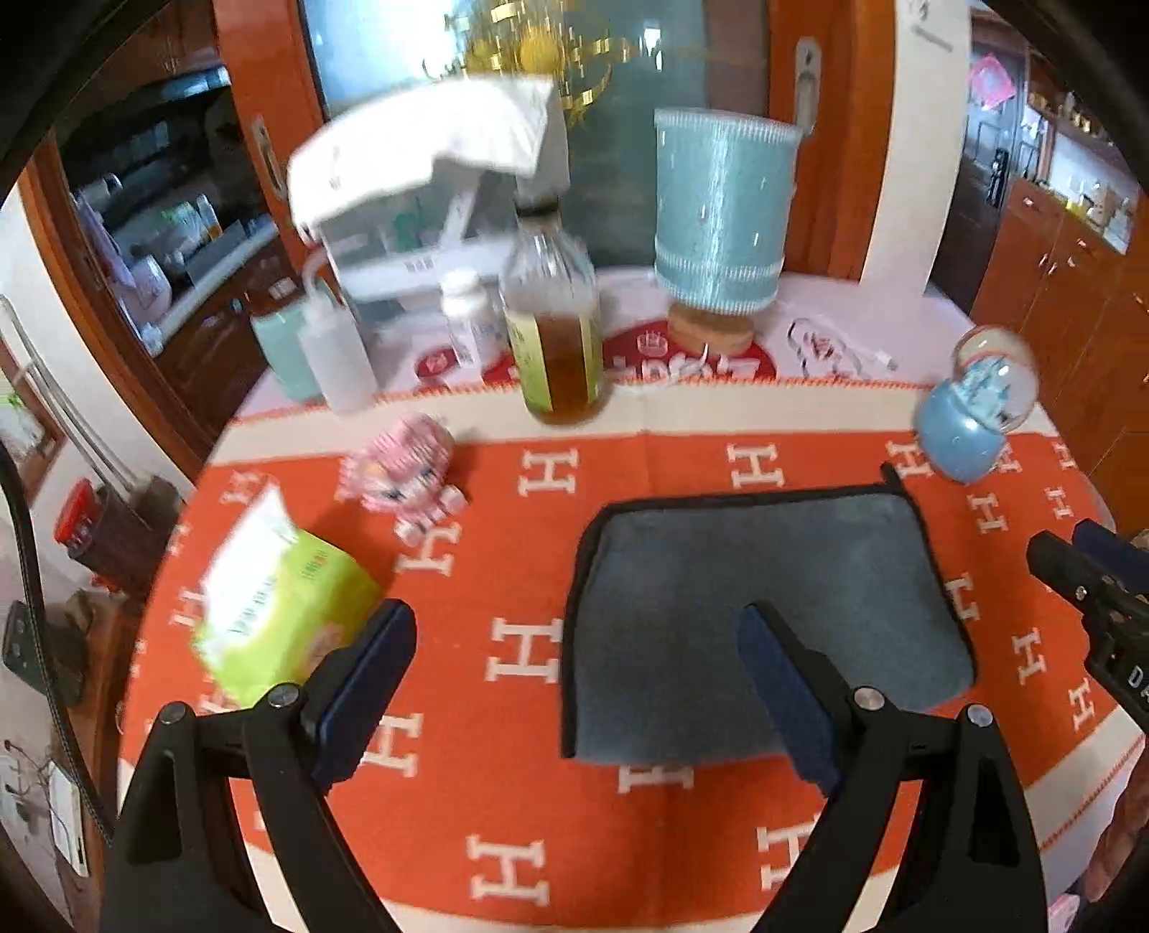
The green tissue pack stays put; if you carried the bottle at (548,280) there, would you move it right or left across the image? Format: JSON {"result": "left"}
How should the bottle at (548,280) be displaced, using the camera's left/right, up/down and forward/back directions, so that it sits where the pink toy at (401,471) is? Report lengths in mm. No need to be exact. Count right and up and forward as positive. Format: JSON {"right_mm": -103, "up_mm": -134, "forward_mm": 6}
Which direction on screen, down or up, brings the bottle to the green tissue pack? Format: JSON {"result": "down"}
